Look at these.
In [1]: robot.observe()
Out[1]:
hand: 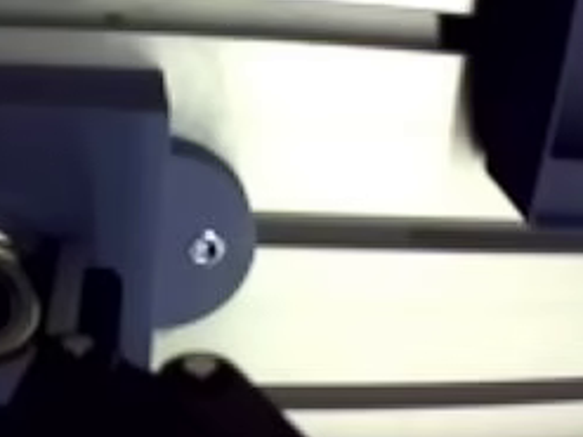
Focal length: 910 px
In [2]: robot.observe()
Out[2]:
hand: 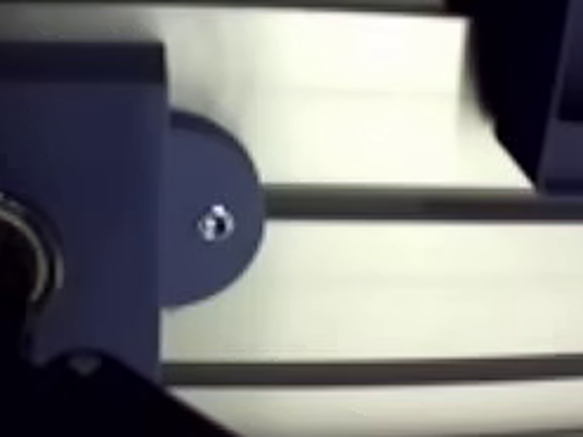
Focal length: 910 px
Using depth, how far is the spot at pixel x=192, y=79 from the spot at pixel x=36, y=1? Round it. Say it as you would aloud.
Four centimetres.
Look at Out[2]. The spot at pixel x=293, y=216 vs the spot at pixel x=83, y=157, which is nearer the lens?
The spot at pixel x=83, y=157.
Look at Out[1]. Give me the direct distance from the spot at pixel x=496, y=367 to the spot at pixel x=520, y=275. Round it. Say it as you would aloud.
Three centimetres.
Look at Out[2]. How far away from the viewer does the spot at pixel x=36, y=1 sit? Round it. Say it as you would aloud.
Eighteen centimetres.
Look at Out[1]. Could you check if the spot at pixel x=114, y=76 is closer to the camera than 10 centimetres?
No.
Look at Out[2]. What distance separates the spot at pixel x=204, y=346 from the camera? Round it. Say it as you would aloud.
Twenty-two centimetres.
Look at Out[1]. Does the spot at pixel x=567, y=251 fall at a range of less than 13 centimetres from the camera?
No.
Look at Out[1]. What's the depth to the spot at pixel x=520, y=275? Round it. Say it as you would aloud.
Twenty-three centimetres.
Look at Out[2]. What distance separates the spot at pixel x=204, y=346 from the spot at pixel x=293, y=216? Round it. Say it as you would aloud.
Four centimetres.
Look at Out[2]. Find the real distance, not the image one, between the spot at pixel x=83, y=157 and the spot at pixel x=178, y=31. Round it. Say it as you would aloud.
Four centimetres.
